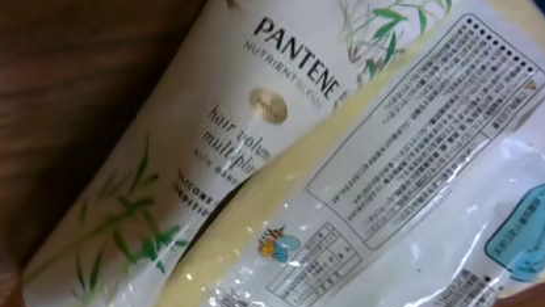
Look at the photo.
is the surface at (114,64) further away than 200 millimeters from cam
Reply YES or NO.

NO

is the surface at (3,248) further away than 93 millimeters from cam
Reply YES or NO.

YES

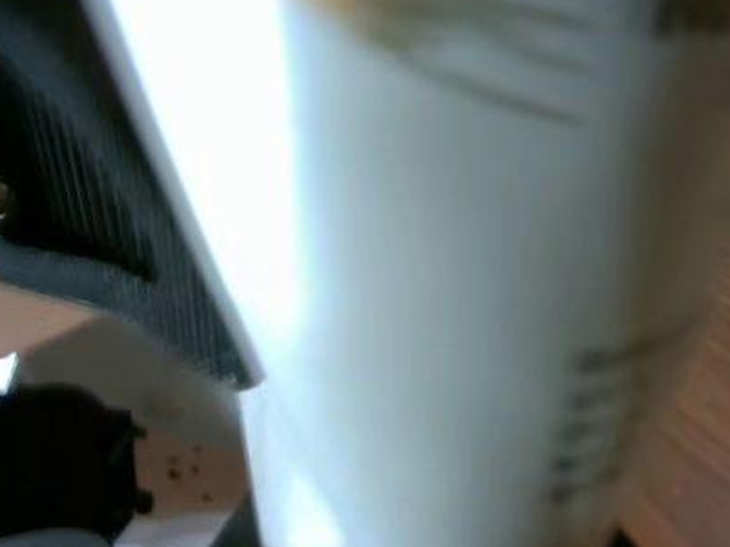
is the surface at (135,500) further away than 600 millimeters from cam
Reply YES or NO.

NO

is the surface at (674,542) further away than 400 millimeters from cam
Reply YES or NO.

NO

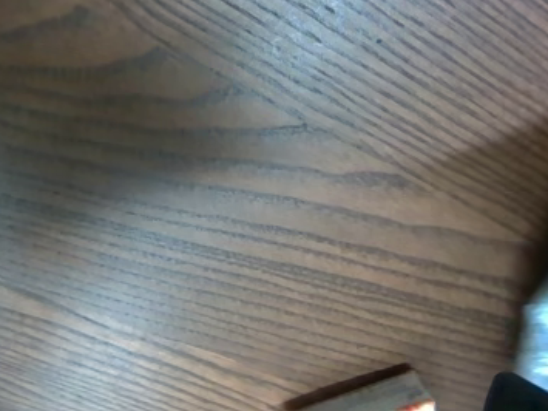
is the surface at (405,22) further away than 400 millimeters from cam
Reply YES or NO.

NO

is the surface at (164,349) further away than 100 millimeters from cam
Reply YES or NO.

YES

